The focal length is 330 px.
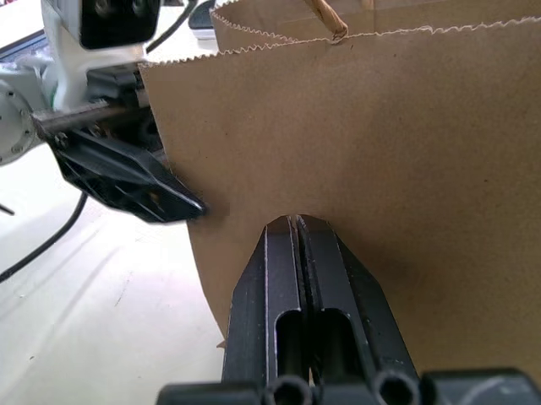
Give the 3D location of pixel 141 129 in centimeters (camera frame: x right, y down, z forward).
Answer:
(-6.0, -3.6, 16.0)

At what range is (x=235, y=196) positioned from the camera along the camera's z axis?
0.112 metres

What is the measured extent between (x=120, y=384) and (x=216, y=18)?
196 mm

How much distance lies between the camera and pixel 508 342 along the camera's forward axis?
0.093 metres

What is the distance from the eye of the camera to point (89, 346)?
20.8cm

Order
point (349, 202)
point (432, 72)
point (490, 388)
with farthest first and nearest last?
point (349, 202)
point (432, 72)
point (490, 388)

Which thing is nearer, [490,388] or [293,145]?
[490,388]

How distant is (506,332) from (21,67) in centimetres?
26.1

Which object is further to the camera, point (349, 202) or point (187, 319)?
point (187, 319)

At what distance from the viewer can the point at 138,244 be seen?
10.32 inches

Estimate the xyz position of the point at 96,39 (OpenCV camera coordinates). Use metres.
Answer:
(-0.073, -0.071, 0.141)

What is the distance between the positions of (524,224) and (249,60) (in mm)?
77

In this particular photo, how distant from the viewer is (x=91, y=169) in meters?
0.122

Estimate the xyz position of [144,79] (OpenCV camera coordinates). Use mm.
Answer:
(-38, -39, 104)

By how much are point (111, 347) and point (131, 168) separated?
14.2cm

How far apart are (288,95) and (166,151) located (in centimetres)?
5.1

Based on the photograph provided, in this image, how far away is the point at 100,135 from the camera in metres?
0.139

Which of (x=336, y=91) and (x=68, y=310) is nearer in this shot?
(x=336, y=91)

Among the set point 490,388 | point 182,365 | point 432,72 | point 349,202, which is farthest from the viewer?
point 182,365

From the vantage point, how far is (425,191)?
8.0 cm

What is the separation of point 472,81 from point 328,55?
3.0cm

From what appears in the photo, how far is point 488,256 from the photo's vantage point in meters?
0.082

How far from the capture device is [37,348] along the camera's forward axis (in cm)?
21.5
